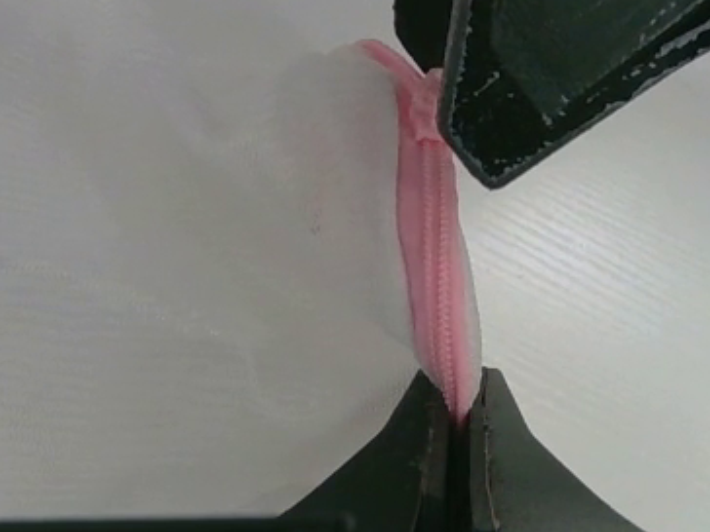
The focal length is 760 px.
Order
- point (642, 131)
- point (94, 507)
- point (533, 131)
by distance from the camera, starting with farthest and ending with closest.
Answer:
point (642, 131), point (94, 507), point (533, 131)

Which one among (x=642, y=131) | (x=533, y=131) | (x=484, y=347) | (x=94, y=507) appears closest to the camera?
(x=533, y=131)

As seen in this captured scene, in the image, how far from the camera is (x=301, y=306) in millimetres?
297

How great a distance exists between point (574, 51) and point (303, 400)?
22.1cm

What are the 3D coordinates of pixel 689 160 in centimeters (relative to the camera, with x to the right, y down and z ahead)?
(15.0, -4.8, 32.8)

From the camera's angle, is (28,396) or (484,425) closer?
(484,425)

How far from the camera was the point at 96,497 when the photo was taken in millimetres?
281

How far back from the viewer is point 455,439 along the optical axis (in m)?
0.111

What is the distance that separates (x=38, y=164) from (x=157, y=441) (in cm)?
10.9

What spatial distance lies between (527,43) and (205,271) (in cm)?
22.1

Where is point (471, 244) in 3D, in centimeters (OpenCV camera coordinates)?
(4.8, -0.9, 30.8)

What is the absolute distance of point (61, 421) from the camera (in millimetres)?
283

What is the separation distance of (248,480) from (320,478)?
2.6cm

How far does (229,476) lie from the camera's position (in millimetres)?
285

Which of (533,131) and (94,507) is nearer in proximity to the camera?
(533,131)

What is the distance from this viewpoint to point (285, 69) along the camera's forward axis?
308mm

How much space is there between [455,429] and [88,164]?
223 mm

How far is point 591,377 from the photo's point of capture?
12.12 inches

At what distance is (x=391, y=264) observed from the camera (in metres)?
0.304

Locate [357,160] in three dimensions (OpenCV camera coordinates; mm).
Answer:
(2, -42, 307)

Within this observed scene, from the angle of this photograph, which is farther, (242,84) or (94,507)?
(242,84)

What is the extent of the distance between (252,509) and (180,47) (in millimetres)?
177

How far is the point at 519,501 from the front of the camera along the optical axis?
0.265 feet
